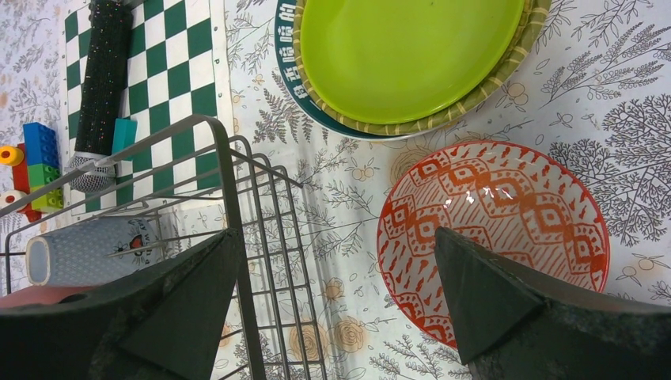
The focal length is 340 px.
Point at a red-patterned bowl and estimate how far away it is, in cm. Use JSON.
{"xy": [506, 214], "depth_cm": 22.1}
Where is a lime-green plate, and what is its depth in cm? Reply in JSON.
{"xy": [411, 55], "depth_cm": 22.5}
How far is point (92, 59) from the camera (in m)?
0.406
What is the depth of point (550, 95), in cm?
22.1
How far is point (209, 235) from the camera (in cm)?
35.7
